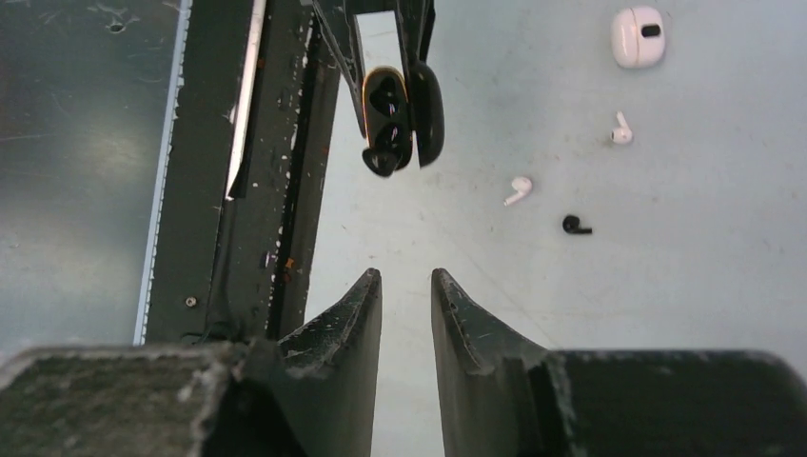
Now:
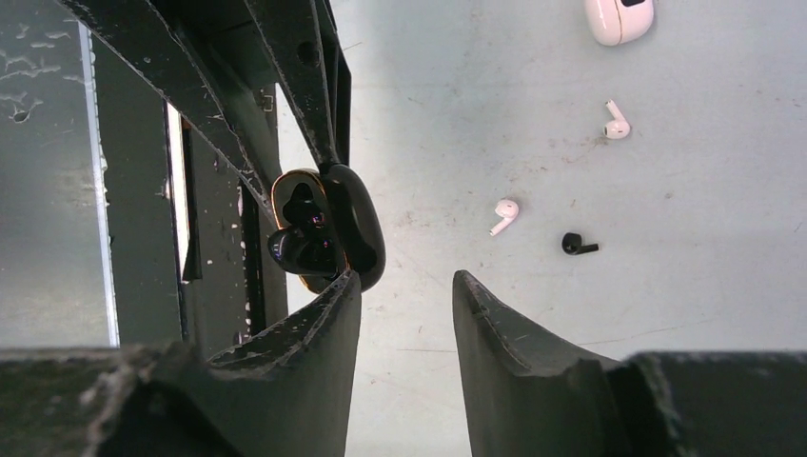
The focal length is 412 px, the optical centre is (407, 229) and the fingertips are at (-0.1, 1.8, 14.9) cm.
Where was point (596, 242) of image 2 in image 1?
[590, 227]
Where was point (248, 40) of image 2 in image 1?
out of view
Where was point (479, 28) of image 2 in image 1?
[523, 33]
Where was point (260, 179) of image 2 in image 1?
[357, 69]
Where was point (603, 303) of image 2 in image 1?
[589, 280]
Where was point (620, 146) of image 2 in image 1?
[621, 150]
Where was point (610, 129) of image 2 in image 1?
[616, 134]
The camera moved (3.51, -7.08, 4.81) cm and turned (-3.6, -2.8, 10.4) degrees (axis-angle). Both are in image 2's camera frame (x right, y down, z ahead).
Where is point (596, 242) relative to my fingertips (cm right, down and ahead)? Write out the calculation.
In image 1: (590, 227)
Lens distortion: small
With the camera's turn undone = (590, 227) rotated by (3.6, 2.8, -10.4) degrees = (610, 165)
Disparity in y = 165 - 242 = -77 px
Pixels from centre = 165 - 229 = -64 px
Depth = (focal length * move down - pixels from centre * move ahead) / disparity = (412 * (-7.08) - (-64) * 4.81) / (-77) = (-2916.96 - (-307.84)) / (-77) = -2609.12 / (-77) = 33.9 cm
Right of the camera ≈ 15.7 cm
Down from the camera ≈ 1.1 cm
From the fingertips = (right, down, depth) - fingertips = (15.7, 1.1, 33.9) - (-0.1, 1.8, 14.9) = (15.8, -0.7, 19.0) cm
Would closing now pinch that exact spot? no
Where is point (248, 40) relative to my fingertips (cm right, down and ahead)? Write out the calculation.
In image 1: out of view, so can't triangulate
Depth by eye ≈ 16.1 cm
Right of the camera = (x - centre x) * depth / focal length = (248 - 407) * 16.1 / 412 = -6.2 cm
Down from the camera = (y - centre y) * depth / focal length = (40 - 229) * 16.1 / 412 = -7.4 cm
From the fingertips = (right, down, depth) - fingertips = (-6.2, -7.4, 16.1) - (-0.1, 1.8, 14.9) = (-6.1, -9.2, 1.2) cm
Would closing now pinch that exact spot? no
